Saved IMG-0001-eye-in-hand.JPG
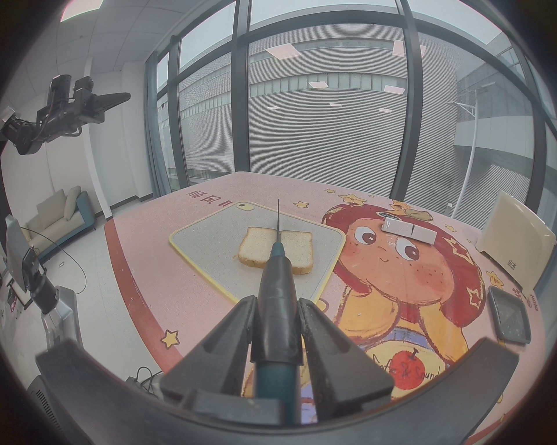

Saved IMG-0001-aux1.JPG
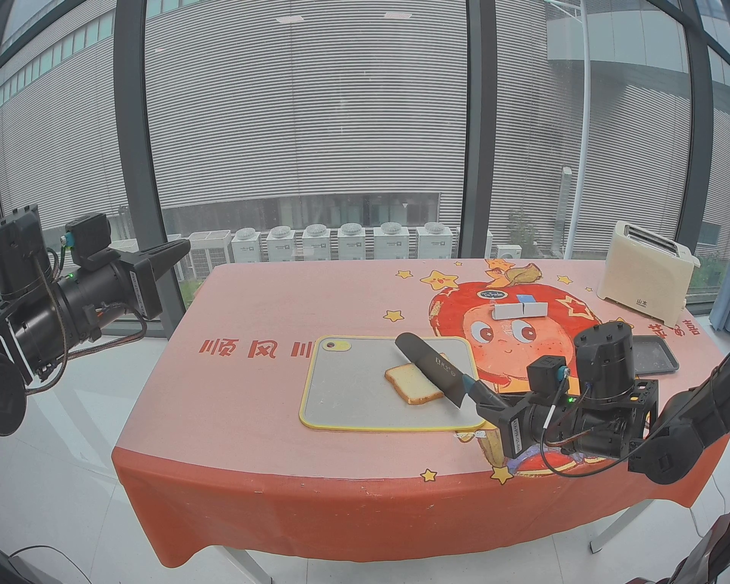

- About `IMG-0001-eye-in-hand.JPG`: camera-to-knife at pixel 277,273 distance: 107 millimeters
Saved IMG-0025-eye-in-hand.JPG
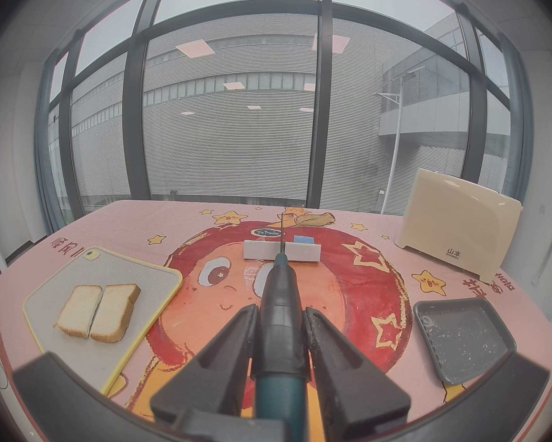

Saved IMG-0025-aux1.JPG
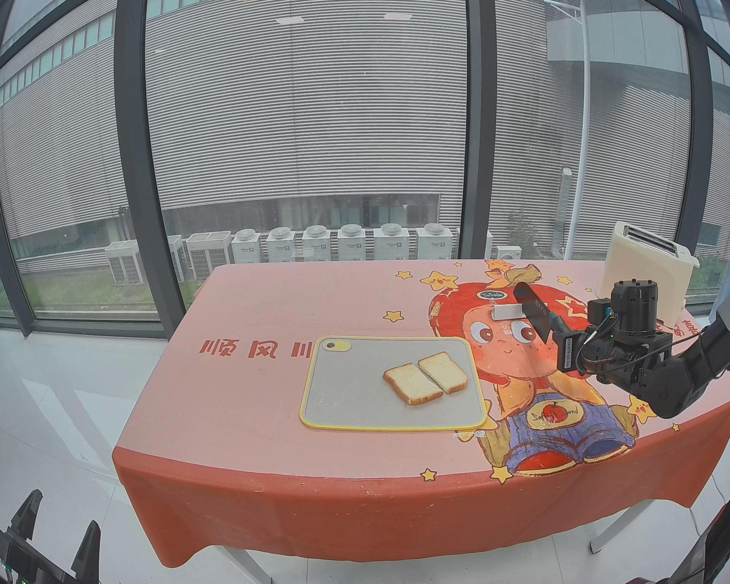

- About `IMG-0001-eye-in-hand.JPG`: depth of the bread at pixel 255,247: 201 millimeters
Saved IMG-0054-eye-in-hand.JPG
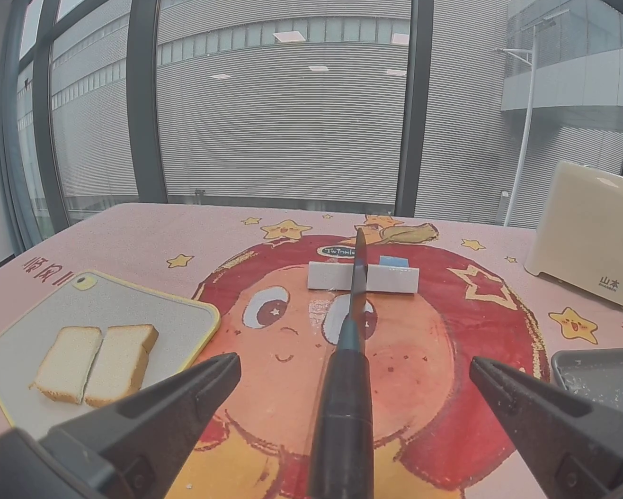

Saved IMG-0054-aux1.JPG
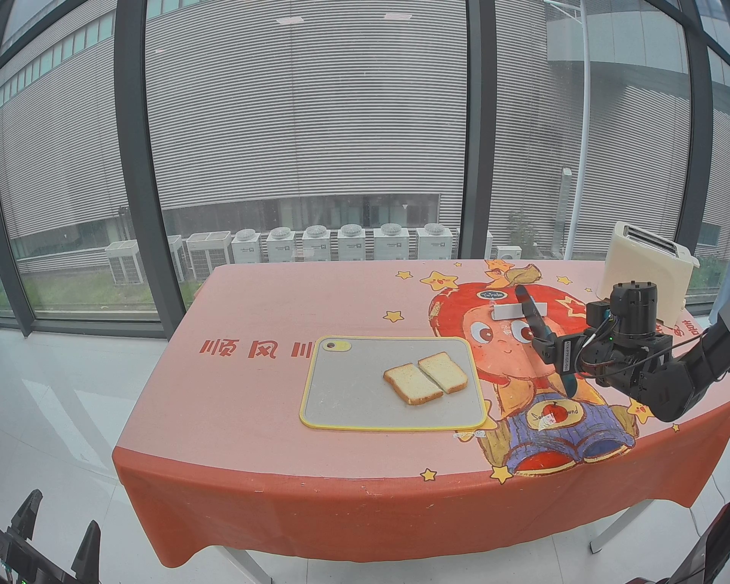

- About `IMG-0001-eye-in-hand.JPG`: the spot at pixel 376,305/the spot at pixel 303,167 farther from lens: the spot at pixel 303,167
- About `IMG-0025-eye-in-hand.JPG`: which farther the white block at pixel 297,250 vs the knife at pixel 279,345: the white block
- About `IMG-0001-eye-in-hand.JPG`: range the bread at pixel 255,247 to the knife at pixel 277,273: 99 millimeters
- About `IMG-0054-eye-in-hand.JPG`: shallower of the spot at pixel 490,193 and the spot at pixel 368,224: the spot at pixel 368,224
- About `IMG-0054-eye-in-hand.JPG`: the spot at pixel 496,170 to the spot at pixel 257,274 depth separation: 667 millimeters
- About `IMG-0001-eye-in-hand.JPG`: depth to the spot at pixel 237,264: 189 millimeters
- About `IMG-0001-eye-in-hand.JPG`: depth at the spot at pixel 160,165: 2328 millimeters
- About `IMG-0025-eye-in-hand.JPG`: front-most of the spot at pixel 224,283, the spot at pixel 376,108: the spot at pixel 224,283
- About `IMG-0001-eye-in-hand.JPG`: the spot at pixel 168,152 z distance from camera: 2330 millimeters
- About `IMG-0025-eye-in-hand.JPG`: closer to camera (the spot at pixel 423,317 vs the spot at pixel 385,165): the spot at pixel 423,317
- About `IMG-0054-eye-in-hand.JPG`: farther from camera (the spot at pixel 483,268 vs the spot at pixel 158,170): the spot at pixel 158,170
